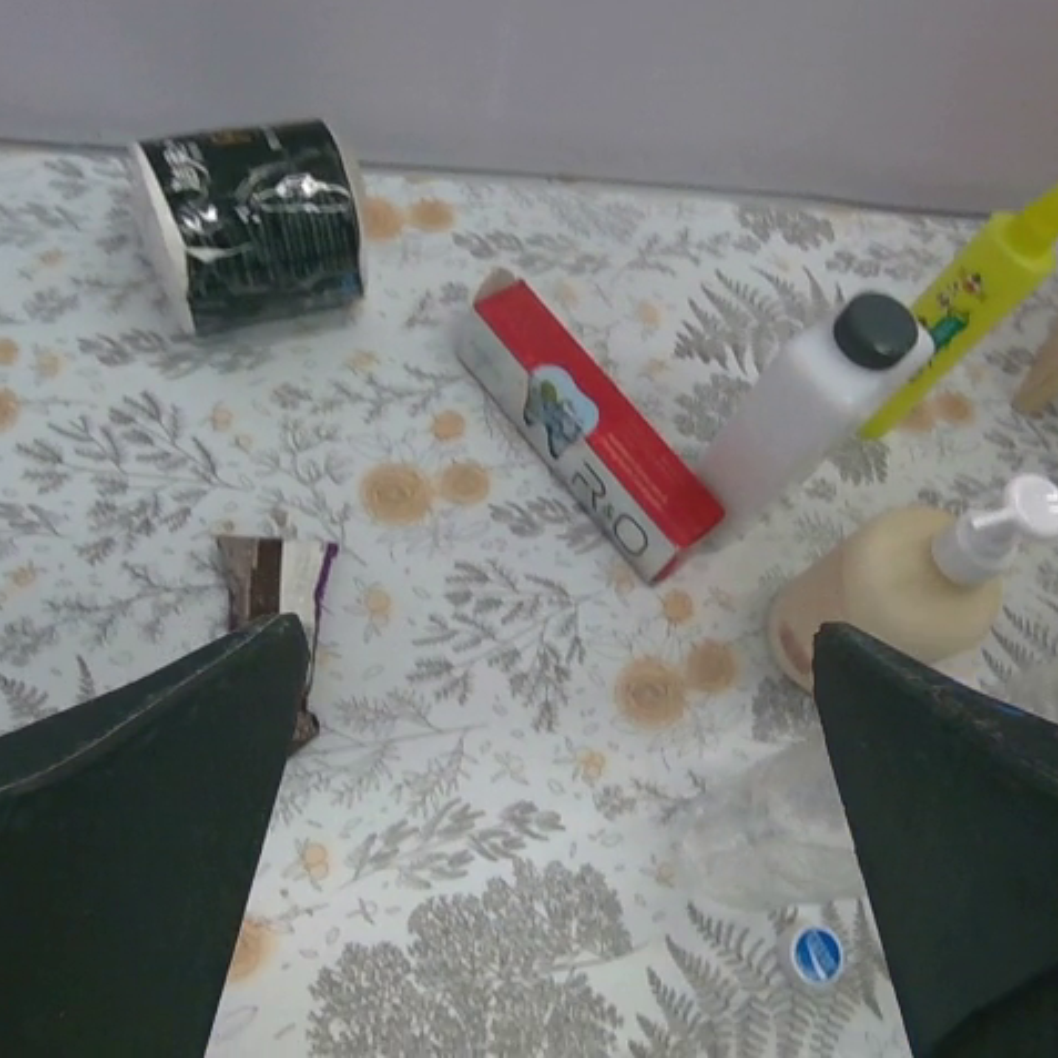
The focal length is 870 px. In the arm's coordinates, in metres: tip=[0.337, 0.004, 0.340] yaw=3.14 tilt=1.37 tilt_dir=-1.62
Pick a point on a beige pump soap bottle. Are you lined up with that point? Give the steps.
Beige pump soap bottle: pixel (914, 580)
Going straight down, the gripper lands at: (415, 869)
Error right in the image ≈ 0.209 m
Error up in the image ≈ 0.117 m
Image right, in the arm's axes = (cos(yaw), sin(yaw)) = (cos(3.14), sin(3.14)) = (-1.000, 0.002)
Image up, in the arm's axes = (-sin(yaw), cos(yaw)) = (-0.002, -1.000)
Move = error right × image right + error up × image up = 0.209 × (-1.000, 0.002) + 0.117 × (-0.002, -1.000) = (-0.209, -0.117) m
Target = tip + move = (0.337, 0.004) + (-0.209, -0.117) = (0.128, -0.113) m
Length of the move = √((-0.209)² + (-0.117)²) = 0.240 m
Lined up (within 0.02 m)? 0.240 ≥ 0.02, so no
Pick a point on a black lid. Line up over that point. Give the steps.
Black lid: pixel (875, 331)
Going straight down, the gripper lands at: (415, 869)
Error right in the image ≈ 0.169 m
Error up in the image ≈ 0.206 m
Image right, in the arm's axes = (cos(yaw), sin(yaw)) = (cos(3.14), sin(3.14)) = (-1.000, 0.002)
Image up, in the arm's axes = (-sin(yaw), cos(yaw)) = (-0.002, -1.000)
Move = error right × image right + error up × image up = 0.169 × (-1.000, 0.002) + 0.206 × (-0.002, -1.000) = (-0.169, -0.206) m
Target = tip + move = (0.337, 0.004) + (-0.169, -0.206) = (0.168, -0.202) m
Length of the move = √((-0.169)² + (-0.206)²) = 0.266 m
Lined up already (within 0.02 m)? 0.266 ≥ 0.02, so no
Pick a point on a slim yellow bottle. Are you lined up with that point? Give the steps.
Slim yellow bottle: pixel (1008, 258)
Going straight down, the gripper lands at: (415, 869)
Error right in the image ≈ 0.266 m
Error up in the image ≈ 0.283 m
Image right, in the arm's axes = (cos(yaw), sin(yaw)) = (cos(3.14), sin(3.14)) = (-1.000, 0.002)
Image up, in the arm's axes = (-sin(yaw), cos(yaw)) = (-0.002, -1.000)
Move = error right × image right + error up × image up = 0.266 × (-1.000, 0.002) + 0.283 × (-0.002, -1.000) = (-0.267, -0.282) m
Target = tip + move = (0.337, 0.004) + (-0.267, -0.282) = (0.070, -0.278) m
Length of the move = √((-0.267)² + (-0.282)²) = 0.388 m
Lined up (within 0.02 m)? 0.388 ≥ 0.02, so no
